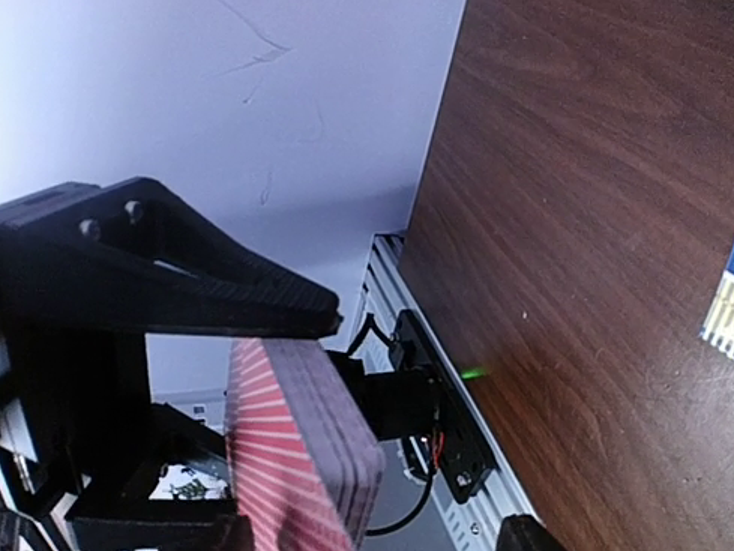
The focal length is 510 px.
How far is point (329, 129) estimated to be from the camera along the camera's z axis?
0.511 meters

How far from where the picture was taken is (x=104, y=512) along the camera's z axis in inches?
5.03

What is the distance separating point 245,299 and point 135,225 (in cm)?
4.7

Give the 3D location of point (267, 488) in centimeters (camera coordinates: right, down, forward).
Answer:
(-2.2, 4.7, 10.4)

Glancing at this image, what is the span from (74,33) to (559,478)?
0.540m

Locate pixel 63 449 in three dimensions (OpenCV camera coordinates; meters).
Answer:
(-0.092, 0.053, 0.130)

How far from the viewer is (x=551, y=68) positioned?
0.307 metres

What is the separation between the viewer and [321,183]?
549 mm

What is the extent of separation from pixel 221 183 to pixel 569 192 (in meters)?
0.359

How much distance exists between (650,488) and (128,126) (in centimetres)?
52.1

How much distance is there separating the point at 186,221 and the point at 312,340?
0.177ft

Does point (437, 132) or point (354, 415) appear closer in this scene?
point (354, 415)

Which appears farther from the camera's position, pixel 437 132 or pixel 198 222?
pixel 437 132

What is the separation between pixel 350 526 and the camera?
8.2 cm

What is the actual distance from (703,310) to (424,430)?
28.8 centimetres

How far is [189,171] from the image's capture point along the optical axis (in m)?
0.500

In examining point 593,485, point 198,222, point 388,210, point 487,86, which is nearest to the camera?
point 198,222

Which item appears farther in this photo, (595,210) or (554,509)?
(554,509)

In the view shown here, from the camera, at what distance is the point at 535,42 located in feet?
1.053

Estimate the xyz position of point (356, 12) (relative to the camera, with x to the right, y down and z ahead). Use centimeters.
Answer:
(-1.0, -24.8, 43.8)

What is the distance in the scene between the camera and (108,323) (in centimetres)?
10.4

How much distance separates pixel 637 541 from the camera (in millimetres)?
238

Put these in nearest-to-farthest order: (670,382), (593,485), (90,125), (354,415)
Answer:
1. (354,415)
2. (670,382)
3. (593,485)
4. (90,125)
